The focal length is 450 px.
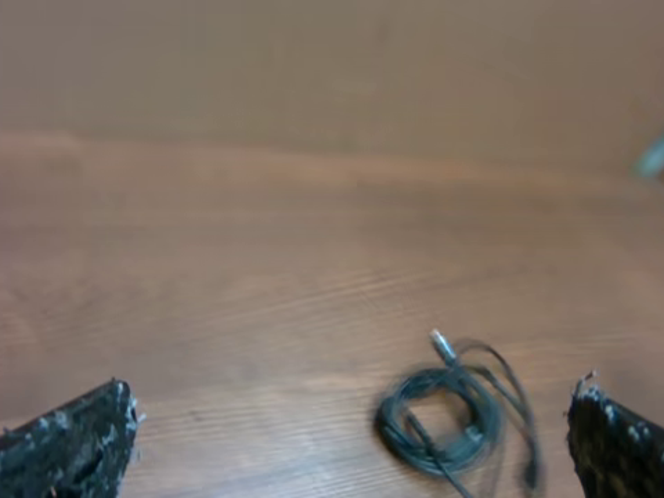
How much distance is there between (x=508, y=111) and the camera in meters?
0.745

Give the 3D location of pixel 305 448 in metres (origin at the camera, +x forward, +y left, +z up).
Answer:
(0.368, 0.022, -0.163)

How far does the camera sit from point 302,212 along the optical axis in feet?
1.894

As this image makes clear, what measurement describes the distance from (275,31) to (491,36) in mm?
314

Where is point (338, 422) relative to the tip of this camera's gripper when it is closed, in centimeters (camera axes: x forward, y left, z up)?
(29.6, -0.1, -11.7)

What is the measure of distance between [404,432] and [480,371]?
0.123 metres

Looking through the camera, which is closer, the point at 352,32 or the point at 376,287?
the point at 376,287

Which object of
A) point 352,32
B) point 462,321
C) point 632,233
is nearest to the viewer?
point 462,321

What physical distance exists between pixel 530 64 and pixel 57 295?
70.5cm

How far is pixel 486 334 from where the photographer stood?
0.505m

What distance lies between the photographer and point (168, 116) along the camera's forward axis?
1.963 feet

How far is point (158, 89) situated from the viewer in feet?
1.873

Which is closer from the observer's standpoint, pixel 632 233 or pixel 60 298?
pixel 60 298

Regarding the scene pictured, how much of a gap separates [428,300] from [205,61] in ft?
1.305

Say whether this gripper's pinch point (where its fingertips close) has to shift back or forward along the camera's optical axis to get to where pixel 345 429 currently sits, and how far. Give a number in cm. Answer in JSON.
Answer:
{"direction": "forward", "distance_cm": 29.2}

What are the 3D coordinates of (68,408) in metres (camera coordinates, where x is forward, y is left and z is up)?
(0.078, 0.045, -0.027)

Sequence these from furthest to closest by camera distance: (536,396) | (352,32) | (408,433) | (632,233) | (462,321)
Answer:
(632,233), (352,32), (462,321), (536,396), (408,433)

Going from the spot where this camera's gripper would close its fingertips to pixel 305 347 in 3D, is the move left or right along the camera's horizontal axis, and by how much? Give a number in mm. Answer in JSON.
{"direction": "left", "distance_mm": 30}

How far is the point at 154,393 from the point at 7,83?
402mm

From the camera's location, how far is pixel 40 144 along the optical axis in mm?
547

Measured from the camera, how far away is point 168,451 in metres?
0.344

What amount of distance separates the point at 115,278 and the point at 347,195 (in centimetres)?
31.2

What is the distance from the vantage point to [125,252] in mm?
465

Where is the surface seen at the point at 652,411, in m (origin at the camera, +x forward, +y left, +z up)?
(0.483, -0.362, -0.184)

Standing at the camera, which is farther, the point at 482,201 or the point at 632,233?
the point at 632,233

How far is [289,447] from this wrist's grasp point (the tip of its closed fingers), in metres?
0.302

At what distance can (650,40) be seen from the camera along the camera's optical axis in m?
0.717
